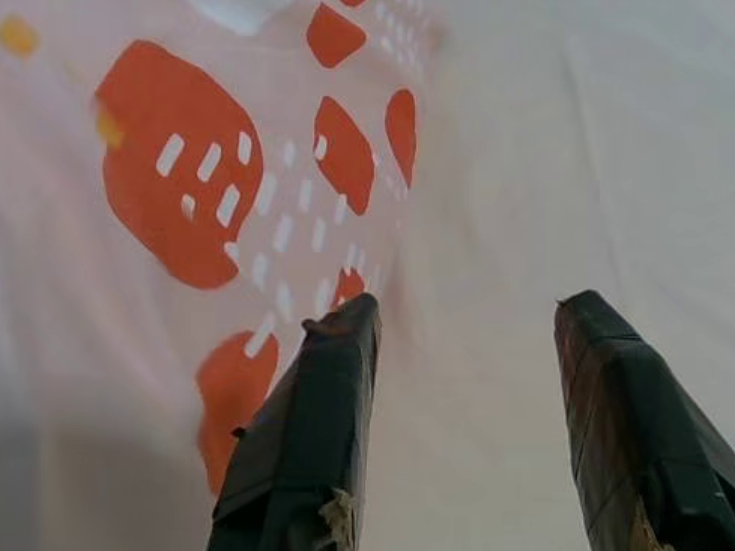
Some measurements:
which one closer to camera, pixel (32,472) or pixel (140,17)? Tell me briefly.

Pixel (32,472), it seems.

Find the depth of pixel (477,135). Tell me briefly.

Roughly 48.3 cm from the viewpoint.

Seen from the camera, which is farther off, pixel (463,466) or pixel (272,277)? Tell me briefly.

Probably pixel (463,466).

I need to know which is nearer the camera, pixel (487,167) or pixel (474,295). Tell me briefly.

That would be pixel (474,295).

